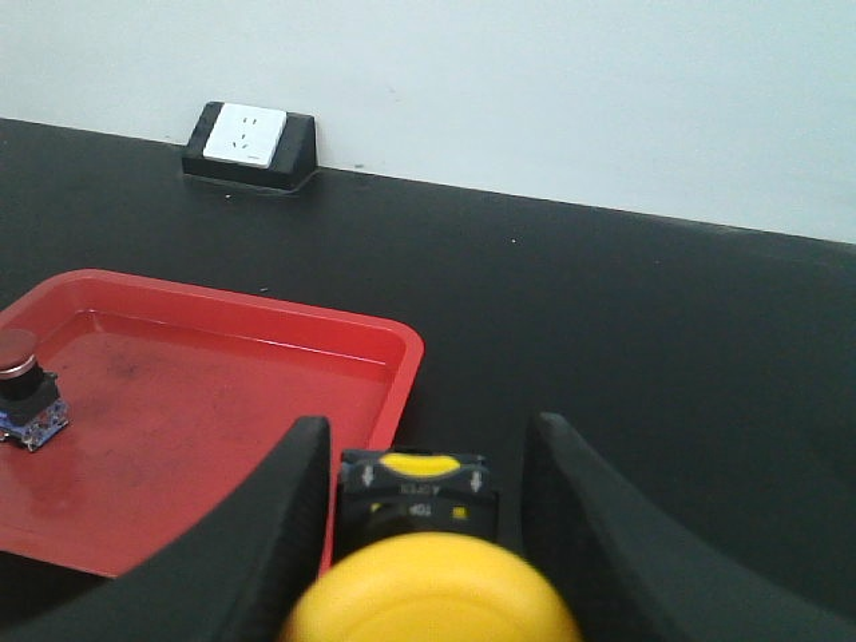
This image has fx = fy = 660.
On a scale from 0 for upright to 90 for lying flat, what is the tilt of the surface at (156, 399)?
roughly 89°
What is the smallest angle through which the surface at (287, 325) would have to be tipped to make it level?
roughly 75°
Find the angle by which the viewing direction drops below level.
roughly 35°
